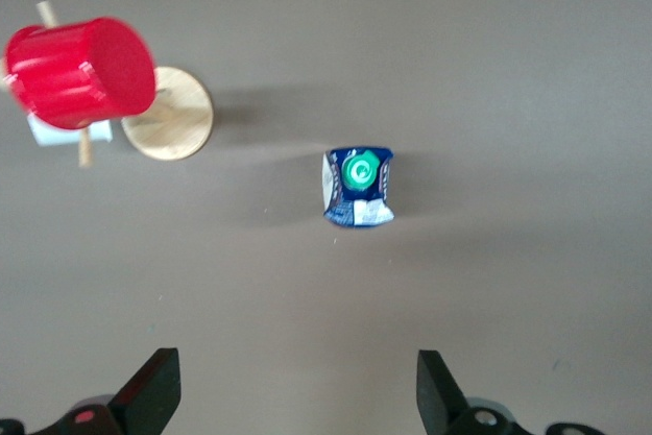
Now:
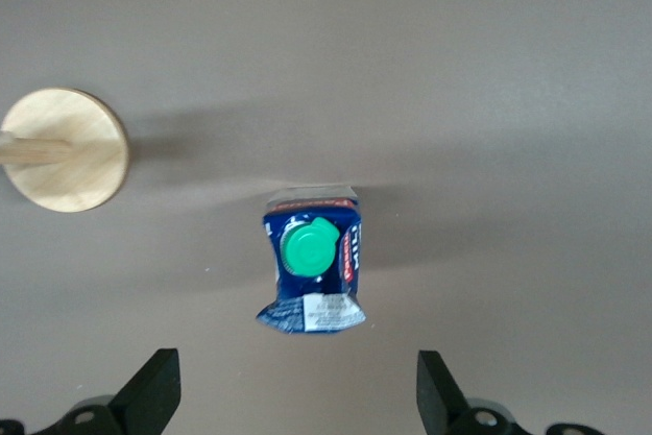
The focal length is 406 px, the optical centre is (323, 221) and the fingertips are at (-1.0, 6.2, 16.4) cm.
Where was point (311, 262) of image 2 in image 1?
[361, 180]
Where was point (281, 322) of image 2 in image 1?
[339, 217]
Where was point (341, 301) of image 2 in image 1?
[378, 205]
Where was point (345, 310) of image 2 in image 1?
[381, 211]
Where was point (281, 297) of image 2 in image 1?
[341, 201]
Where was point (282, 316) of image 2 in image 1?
[340, 213]
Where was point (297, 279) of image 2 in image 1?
[351, 191]
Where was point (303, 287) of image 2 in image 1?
[355, 195]
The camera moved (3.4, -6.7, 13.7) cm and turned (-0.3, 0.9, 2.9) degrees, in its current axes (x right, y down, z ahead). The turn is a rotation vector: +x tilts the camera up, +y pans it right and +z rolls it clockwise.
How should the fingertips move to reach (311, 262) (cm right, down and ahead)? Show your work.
Same point in image 1: (361, 180)
Lens distortion: small
With the camera's turn undone = (361, 180) rotated by (0.3, -0.9, -2.9) degrees = (352, 176)
Disparity in y = 176 − 262 = -86 px
Pixels from centre = 176 − 221 = -45 px
Depth = (focal length × move down − pixels from centre × move ahead) ÷ disparity = (406 × (-6.7) − (-45) × 13.7) ÷ (-86) = (-2720.2 − (-616.5)) ÷ (-86) = -2103.7 ÷ (-86) = 24.5 cm
Right of the camera = (x − centre x) × depth ÷ focal length = (311 − 323) × 24.5 ÷ 406 = -0.7 cm
Down from the camera = (y − centre y) × depth ÷ focal length = (262 − 221) × 24.5 ÷ 406 = 2.5 cm
From the fingertips = (right, down, depth) − fingertips = (-0.7, 2.5, 24.5) − (-1.0, 6.2, 16.4) = (0.3, -3.7, 8.1) cm
Would the fingertips close on that exact spot? no
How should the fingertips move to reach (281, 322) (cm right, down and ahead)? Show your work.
Same point in image 1: (339, 217)
Lens distortion: small
With the camera's turn undone = (339, 217) rotated by (0.3, -0.9, -2.9) degrees = (332, 214)
Disparity in y = 214 − 322 = -108 px
Pixels from centre = 214 − 221 = -7 px
Depth = (focal length × move down − pixels from centre × move ahead) ÷ disparity = (406 × (-6.7) − (-7) × 13.7) ÷ (-108) = (-2720.2 − (-95.9)) ÷ (-108) = -2624.3 ÷ (-108) = 24.3 cm
Right of the camera = (x − centre x) × depth ÷ focal length = (281 − 323) × 24.3 ÷ 406 = -2.5 cm
Down from the camera = (y − centre y) × depth ÷ focal length = (322 − 221) × 24.3 ÷ 406 = 6.0 cm
From the fingertips = (right, down, depth) − fingertips = (-2.5, 6.0, 24.3) − (-1.0, 6.2, 16.4) = (-1.5, -0.2, 7.9) cm
Would the fingertips close on that exact spot? no
